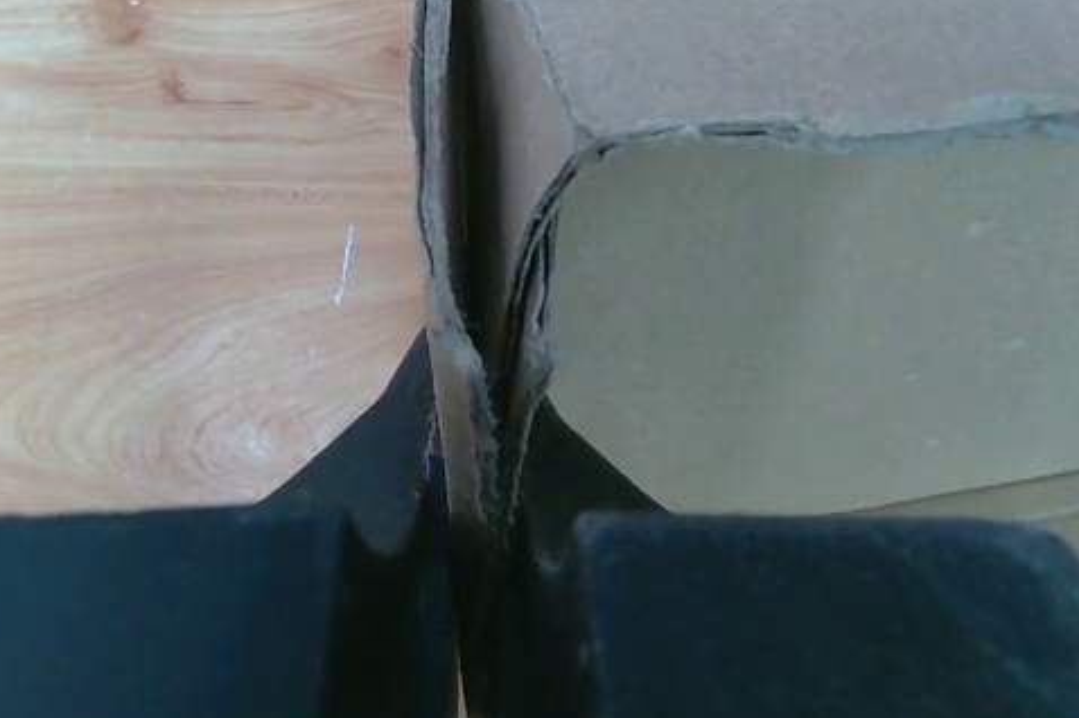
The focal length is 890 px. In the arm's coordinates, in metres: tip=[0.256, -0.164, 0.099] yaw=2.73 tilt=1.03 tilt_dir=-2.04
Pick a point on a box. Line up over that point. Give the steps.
Box: at (757, 39)
Spot straight below the gripper: (452, 368)
Offset right in the image ≈ 0.018 m
Offset up in the image ≈ 0.028 m
Image right, in the arm's axes = (cos(yaw), sin(yaw)) = (cos(2.73), sin(2.73)) = (-0.916, 0.400)
Image up, in the arm's axes = (-sin(yaw), cos(yaw)) = (-0.400, -0.916)
Move = offset right × image right + offset up × image up = 0.018 × (-0.916, 0.400) + 0.028 × (-0.400, -0.916) = (-0.028, -0.018) m
Target = tip + move = (0.256, -0.164) + (-0.028, -0.018) = (0.228, -0.182) m
Distance to move = √((-0.028)² + (-0.018)²) = 0.033 m
Already lined up (within 0.02 m)? 0.033 ≥ 0.02, so no
